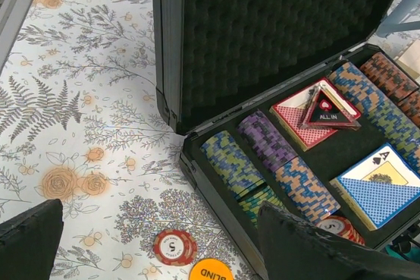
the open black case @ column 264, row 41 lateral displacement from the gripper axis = 0.114 m right
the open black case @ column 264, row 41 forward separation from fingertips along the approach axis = 0.253 m
